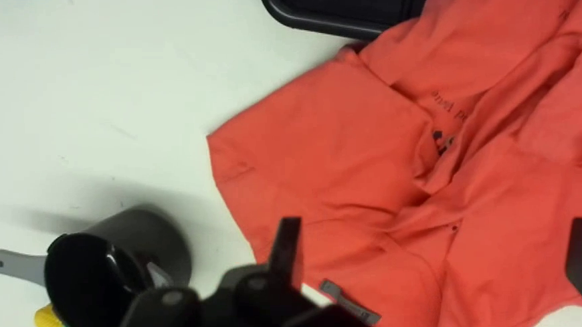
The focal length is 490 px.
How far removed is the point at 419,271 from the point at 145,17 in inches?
13.29

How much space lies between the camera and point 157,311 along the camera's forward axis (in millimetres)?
106

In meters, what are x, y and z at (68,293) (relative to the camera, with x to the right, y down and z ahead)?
(-0.214, 0.127, 0.495)

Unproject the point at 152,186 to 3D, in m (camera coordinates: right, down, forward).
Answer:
(-0.139, 0.024, 0.514)

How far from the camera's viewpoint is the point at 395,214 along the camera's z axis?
17.03 inches

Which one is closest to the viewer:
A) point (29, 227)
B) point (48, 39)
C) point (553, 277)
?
point (553, 277)

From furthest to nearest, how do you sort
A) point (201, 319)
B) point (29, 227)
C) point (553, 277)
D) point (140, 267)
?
point (29, 227), point (140, 267), point (553, 277), point (201, 319)

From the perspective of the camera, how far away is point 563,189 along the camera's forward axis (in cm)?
38.8

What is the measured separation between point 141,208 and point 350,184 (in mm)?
226

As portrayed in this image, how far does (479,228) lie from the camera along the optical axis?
40.5 centimetres

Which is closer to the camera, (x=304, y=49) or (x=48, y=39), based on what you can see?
(x=304, y=49)

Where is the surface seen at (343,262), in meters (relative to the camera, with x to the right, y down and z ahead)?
(0.051, 0.095, 0.465)

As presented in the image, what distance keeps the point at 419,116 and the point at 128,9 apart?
0.927 feet

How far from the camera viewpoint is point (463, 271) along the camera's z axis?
40.6 cm

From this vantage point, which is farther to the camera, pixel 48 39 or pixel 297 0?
pixel 48 39

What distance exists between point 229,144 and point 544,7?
290 mm

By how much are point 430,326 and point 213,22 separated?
33.4cm

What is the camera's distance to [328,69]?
422 millimetres

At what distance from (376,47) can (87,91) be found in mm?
290

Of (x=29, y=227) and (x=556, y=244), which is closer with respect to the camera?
(x=556, y=244)

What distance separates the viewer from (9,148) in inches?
21.74

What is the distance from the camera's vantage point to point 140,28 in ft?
1.548

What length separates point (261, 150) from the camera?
0.463m
